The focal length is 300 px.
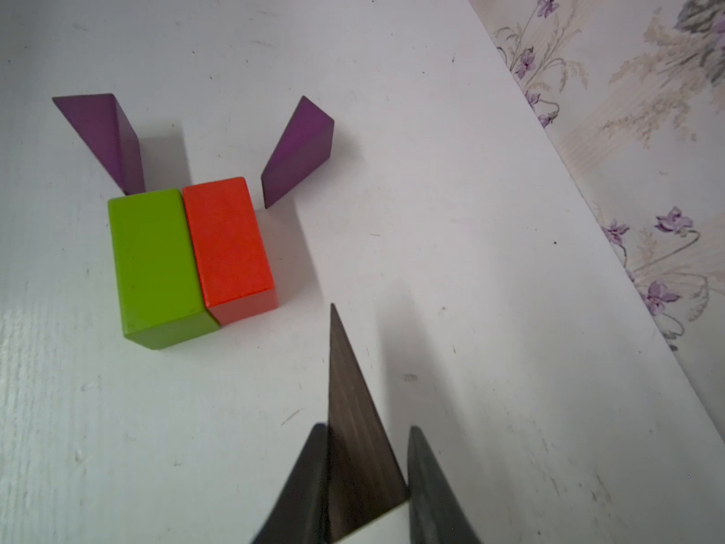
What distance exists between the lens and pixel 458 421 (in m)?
0.160

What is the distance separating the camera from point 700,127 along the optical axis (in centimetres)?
21.7

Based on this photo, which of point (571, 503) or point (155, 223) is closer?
point (155, 223)

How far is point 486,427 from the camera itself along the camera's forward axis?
0.532 feet

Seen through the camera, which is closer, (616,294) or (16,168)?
(16,168)

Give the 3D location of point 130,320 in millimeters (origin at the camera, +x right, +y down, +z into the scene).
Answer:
(-91, 18, 119)

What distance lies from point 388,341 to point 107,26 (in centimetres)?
27.7

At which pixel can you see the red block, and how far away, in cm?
[225, 240], 13.9 cm

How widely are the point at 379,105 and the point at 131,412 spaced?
0.237 meters

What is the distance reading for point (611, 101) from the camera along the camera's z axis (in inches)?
10.32

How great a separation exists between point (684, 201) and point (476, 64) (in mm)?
199

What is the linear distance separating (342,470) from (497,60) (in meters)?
0.352

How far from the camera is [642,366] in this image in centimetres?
20.1

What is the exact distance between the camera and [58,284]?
144 millimetres

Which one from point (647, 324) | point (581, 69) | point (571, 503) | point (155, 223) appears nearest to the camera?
point (155, 223)

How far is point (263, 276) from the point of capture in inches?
5.37

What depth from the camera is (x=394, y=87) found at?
0.251m

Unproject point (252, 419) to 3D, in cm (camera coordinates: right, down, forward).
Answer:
(-5.1, 6.3, 14.0)
